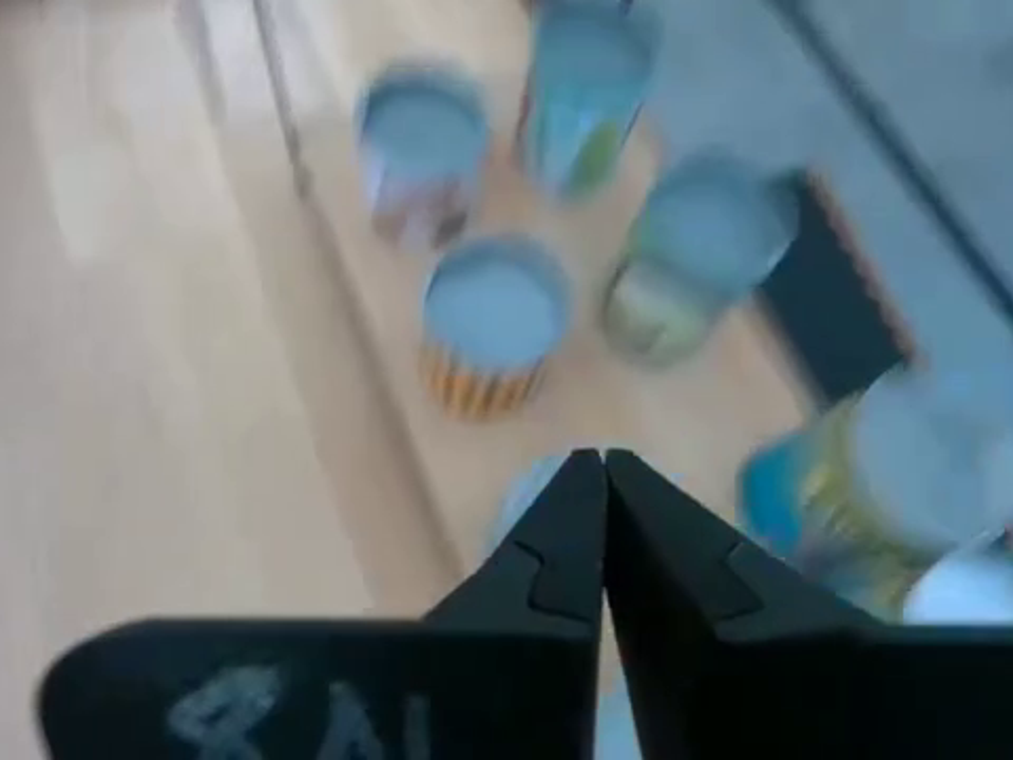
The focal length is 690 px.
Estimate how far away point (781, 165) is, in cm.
164.6
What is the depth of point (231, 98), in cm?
43.2
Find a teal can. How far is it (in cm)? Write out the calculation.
Pixel: (596, 49)
Edges: (524, 88), (638, 111)
Apparent span = √((638 − 524)² + (111 − 88)²) = 116 px
Real span ≈ 5.7 cm
Depth = focal length × real span / apparent span = 690 × 5.7 / 116 = 33.9 cm
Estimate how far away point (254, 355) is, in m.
0.370
